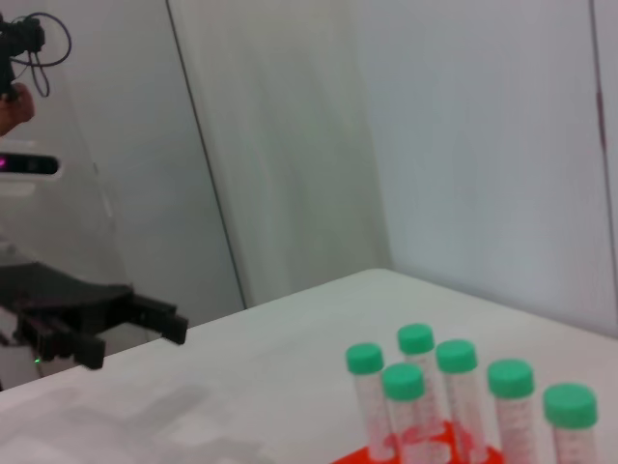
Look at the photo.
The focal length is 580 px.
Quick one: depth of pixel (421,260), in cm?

84.8 cm

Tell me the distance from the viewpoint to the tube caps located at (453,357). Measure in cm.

31.0 cm

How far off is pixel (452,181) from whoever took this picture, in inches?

28.7 in

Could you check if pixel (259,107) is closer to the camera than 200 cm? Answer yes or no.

yes

